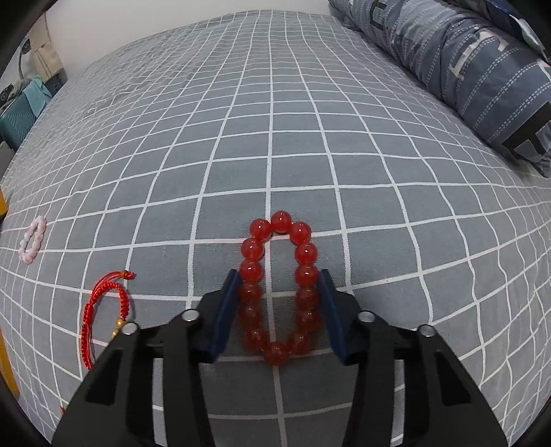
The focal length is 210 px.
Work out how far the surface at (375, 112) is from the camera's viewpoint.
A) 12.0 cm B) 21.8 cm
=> B
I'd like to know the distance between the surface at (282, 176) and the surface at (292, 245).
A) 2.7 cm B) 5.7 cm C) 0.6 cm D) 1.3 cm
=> B
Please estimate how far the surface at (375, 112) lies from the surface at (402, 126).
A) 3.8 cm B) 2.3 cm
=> A
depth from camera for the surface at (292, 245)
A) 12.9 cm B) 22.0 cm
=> A
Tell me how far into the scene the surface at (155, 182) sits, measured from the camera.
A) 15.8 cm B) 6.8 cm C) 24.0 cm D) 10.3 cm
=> A
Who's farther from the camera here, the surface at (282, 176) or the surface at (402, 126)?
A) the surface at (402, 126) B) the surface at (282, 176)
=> A
